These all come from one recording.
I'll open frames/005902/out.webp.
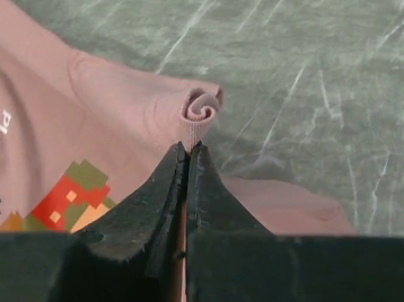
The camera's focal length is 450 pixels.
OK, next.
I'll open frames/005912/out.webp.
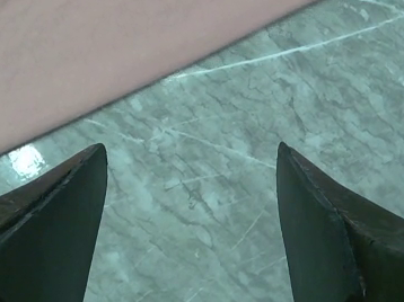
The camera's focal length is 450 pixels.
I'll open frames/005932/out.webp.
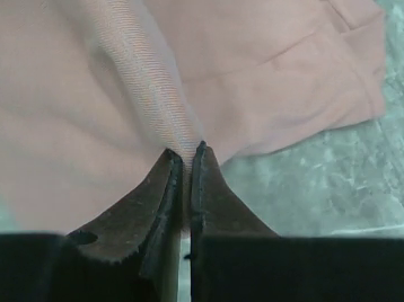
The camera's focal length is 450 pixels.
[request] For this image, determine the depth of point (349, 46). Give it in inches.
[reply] Estimated at 11.6 inches.
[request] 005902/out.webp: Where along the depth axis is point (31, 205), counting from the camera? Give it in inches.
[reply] Approximately 14.8 inches.
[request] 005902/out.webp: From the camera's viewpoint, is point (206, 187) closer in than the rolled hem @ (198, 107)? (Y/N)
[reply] Y
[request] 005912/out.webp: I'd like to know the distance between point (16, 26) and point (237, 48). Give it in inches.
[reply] Around 6.4 inches, point to point.
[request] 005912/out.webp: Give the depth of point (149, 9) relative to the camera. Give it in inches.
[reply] Somewhere near 12.6 inches.
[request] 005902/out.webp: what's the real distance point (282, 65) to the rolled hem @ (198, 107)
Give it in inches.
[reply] Looks like 9.8 inches.
